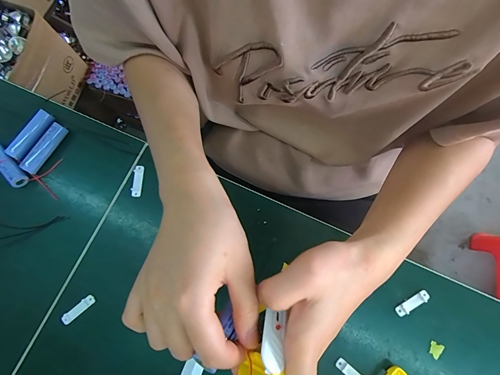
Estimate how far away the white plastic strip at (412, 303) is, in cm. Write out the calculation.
Opposite edges: (396, 313), (428, 293)
Real size ≈ 3.8 cm
Apparent size = √((428 − 396)² + (313 − 293)²) = 38 px
Focal length ≈ 300 px
Distance from the camera = focal length × real size / apparent size = 300 × 3.8 / 38 = 30.0 cm
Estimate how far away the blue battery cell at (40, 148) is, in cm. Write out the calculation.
Opposite edges: (62, 125), (25, 171)
Real size ≈ 6.9 cm
Apparent size = √((62 − 25)² + (171 − 125)²) = 59 px
Distance from the camera = focal length × real size / apparent size = 300 × 6.9 / 59 = 35.1 cm
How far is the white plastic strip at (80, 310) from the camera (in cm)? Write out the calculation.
Opposite edges: (62, 322), (94, 296)
Real size ≈ 4.4 cm
Apparent size = √((94 − 62)² + (322 − 296)²) = 41 px
Distance from the camera = focal length × real size / apparent size = 300 × 4.4 / 41 = 32.2 cm
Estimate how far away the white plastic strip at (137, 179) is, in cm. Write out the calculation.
Opposite edges: (139, 165), (135, 197)
Real size ≈ 3.8 cm
Apparent size = √((139 − 135)² + (197 − 165)²) = 32 px
Distance from the camera = focal length × real size / apparent size = 300 × 3.8 / 32 = 35.6 cm
